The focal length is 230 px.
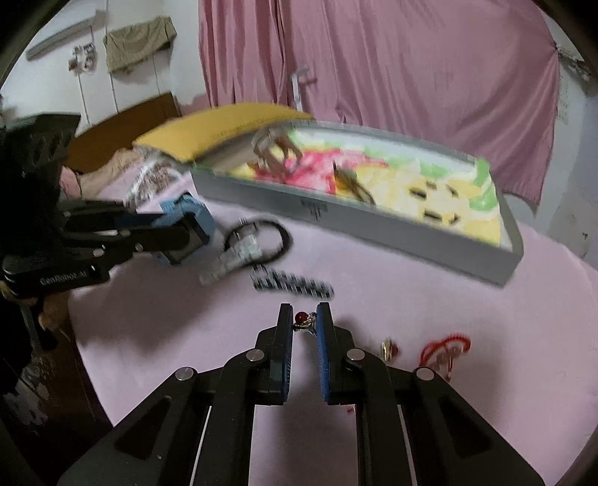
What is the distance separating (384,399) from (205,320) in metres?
0.131

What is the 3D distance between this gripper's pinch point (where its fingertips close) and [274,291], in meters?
0.040

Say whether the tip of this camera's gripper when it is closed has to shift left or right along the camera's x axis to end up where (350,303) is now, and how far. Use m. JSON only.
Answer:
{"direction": "right", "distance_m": 0.033}

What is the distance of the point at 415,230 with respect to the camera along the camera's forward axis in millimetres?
153

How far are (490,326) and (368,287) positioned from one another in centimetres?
10.5

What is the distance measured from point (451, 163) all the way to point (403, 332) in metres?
0.307

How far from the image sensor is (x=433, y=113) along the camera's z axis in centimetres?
89.6

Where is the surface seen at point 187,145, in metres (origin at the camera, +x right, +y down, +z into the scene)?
(-0.303, -0.286, 0.515)

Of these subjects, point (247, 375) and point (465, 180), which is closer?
point (247, 375)

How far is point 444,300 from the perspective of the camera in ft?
0.470

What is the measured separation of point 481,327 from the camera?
122 millimetres

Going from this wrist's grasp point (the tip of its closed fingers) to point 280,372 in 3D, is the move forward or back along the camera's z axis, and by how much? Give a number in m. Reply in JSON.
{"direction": "back", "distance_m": 0.057}

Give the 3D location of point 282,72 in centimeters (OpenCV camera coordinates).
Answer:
(-11.4, -114.9, 113.8)

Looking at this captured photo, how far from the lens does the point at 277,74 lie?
1237 millimetres

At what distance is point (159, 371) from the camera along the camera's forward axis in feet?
0.387

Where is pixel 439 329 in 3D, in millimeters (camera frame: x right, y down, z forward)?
(94, 52, 129)

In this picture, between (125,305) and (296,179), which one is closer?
(125,305)

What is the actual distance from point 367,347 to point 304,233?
0.370 feet

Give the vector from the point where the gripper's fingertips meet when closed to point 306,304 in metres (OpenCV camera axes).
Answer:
(0.003, -0.001, 0.024)

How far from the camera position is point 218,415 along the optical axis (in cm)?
4.9

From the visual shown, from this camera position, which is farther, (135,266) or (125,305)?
(135,266)

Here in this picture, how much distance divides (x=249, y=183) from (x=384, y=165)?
19.9 cm

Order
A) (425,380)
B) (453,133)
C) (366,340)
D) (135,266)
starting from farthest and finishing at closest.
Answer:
(453,133) > (135,266) > (366,340) > (425,380)

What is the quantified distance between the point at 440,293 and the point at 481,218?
0.428 ft

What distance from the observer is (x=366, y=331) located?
13.5 cm

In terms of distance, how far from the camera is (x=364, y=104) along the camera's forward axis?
1.102 metres

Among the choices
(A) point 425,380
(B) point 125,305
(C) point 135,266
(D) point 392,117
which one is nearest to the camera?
(A) point 425,380
